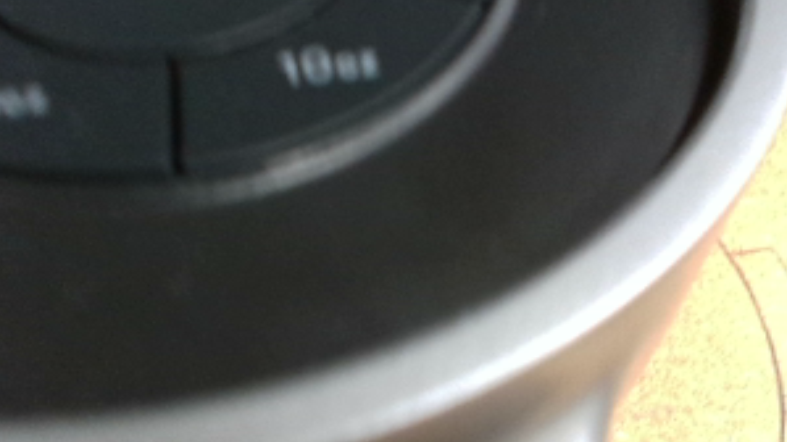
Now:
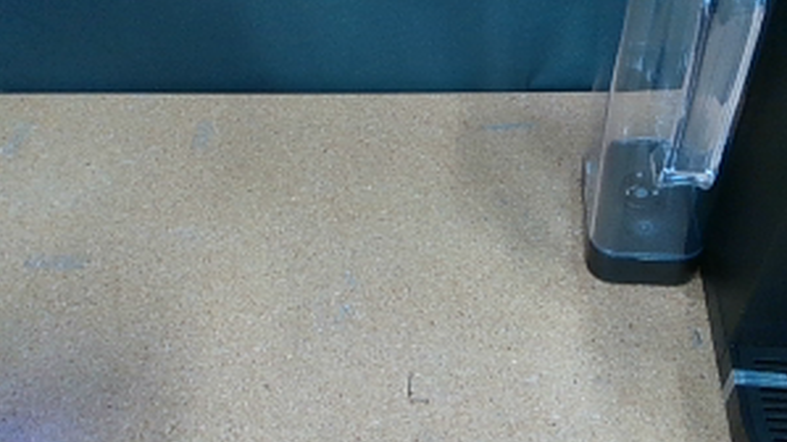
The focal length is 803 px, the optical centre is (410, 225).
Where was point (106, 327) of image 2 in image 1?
out of view
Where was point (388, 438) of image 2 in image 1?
out of view
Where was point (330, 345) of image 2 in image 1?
out of view
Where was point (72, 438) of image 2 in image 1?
out of view
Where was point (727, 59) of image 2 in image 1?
out of view
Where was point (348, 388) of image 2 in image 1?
out of view
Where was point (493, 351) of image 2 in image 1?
out of view
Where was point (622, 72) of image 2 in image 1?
out of view
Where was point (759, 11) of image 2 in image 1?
out of view
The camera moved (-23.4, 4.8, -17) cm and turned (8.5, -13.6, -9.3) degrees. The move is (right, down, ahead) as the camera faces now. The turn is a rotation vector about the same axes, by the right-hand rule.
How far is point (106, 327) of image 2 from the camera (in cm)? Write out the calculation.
Same point in image 1: out of view, so can't triangulate
Depth by eye ~ 57.4 cm
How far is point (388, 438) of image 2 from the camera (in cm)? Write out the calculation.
Same point in image 1: out of view, so can't triangulate
Depth by eye ~ 50.5 cm
